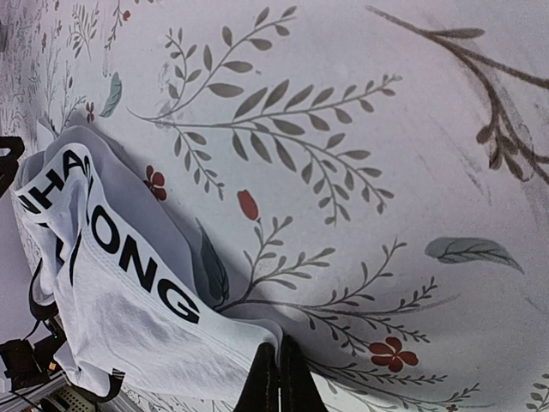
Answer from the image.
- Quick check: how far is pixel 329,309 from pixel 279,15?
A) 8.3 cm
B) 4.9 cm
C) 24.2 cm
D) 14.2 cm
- A
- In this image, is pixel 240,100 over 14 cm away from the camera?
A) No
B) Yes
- A
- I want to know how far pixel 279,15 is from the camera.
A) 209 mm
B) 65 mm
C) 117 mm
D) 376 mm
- B
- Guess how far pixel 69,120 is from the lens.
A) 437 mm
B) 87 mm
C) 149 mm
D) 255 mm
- C
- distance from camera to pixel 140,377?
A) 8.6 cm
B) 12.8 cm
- B
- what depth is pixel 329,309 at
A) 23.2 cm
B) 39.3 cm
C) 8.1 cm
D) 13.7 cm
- C
